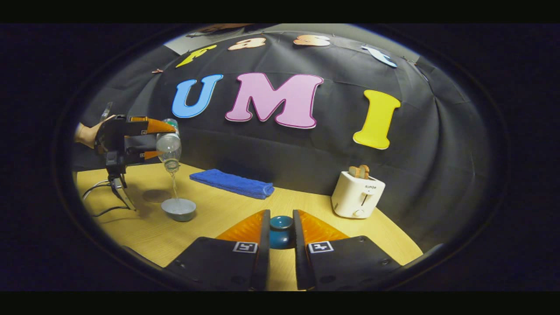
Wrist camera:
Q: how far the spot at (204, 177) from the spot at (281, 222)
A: I'd say 469 mm.
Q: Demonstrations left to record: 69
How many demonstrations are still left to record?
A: 69 demonstrations
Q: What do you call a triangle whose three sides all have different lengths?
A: It is called a scalene triangle.
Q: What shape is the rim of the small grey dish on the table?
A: round
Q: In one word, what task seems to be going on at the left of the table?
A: pouring
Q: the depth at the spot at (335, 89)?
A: About 389 mm from the camera.
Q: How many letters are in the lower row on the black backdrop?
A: There are three letters in the lower row.
